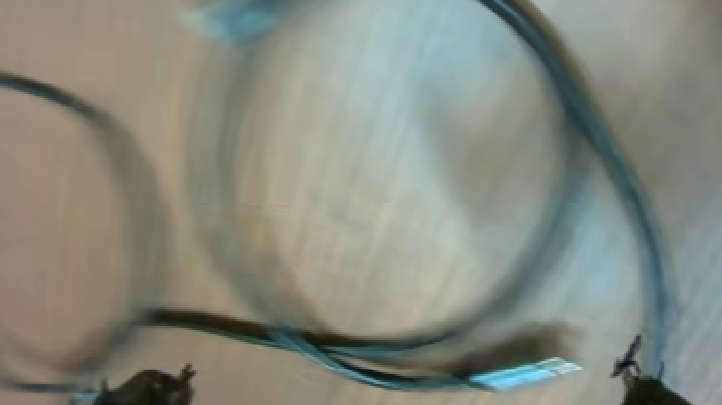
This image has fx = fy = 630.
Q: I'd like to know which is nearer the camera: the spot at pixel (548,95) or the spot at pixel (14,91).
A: That's the spot at pixel (548,95).
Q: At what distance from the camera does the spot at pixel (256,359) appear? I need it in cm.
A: 23.2 centimetres or so.
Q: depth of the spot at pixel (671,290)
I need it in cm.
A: Roughly 17.0 centimetres from the viewpoint.
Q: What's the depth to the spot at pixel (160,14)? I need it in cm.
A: The camera is 20.2 centimetres from the spot at pixel (160,14).
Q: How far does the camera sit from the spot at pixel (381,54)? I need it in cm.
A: 17.9 centimetres.
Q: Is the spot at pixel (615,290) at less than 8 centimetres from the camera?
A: no
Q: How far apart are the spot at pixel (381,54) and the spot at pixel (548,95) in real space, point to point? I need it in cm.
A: Close to 4.9 centimetres.
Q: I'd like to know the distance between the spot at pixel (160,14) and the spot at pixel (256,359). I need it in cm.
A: That's roughly 12.4 centimetres.
